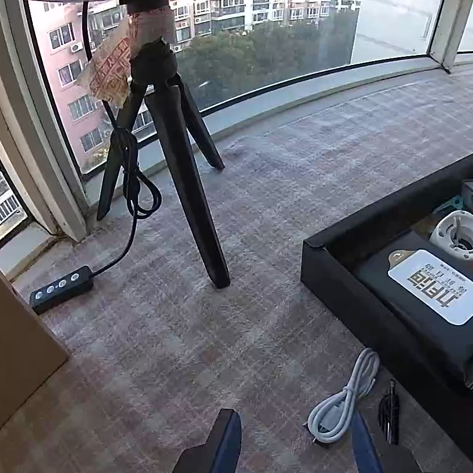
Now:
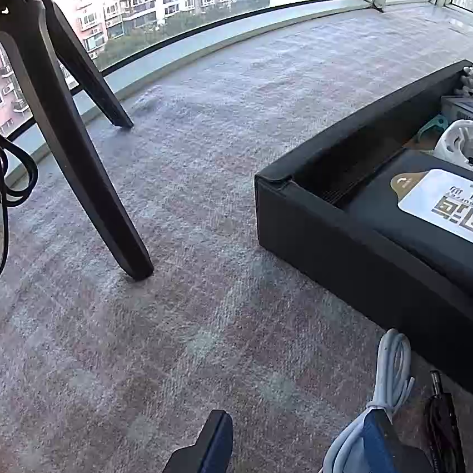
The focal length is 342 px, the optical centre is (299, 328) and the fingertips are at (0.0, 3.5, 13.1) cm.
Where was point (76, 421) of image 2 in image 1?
[163, 364]
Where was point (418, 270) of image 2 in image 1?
[386, 316]
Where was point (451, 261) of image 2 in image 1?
[408, 313]
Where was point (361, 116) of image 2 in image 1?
[383, 205]
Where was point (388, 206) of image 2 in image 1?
[381, 272]
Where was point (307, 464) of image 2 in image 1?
[300, 417]
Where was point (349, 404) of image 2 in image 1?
[333, 388]
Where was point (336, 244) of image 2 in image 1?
[343, 292]
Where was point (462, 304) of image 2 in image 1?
[408, 341]
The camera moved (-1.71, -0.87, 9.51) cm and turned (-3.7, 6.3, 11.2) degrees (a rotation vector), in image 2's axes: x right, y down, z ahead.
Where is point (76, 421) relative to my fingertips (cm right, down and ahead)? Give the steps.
Same point in image 1: (163, 364)
Lens distortion: too large to triangulate
Estimated depth ~ 12.5 cm
Right of the camera ~ -9.9 cm
Down from the camera ~ 4.1 cm
Offset = (right, down, depth) - fingertips = (-9.9, 4.1, 12.5) - (0.0, 3.5, 13.1) = (-9.9, 0.6, -0.6) cm
Is that point where the fingertips would close? no
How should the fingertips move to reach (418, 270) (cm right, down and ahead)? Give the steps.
Same point in image 1: (386, 316)
Lens distortion: small
Corrected for the turn = (386, 316) rotated by (3.7, -6.3, -11.2) degrees = (341, 282)
Shift in x = 341 - 418 = -77 px
Pixels from centre = 341 - 299 = 42 px
Depth = (focal length * move right - pixels from centre * move ahead) / shift = (342 * (-1.71) - 42 * 9.51) / (-77) = (-584.82 - 399.42) / (-77) = -984.24 / (-77) = 12.8 cm
Right of the camera ~ 4.7 cm
Down from the camera ~ -2.3 cm
Offset = (right, down, depth) - fingertips = (4.7, -2.3, 12.8) - (0.0, 3.5, 13.1) = (4.7, -5.8, -0.3) cm
Is that point where the fingertips would close? no
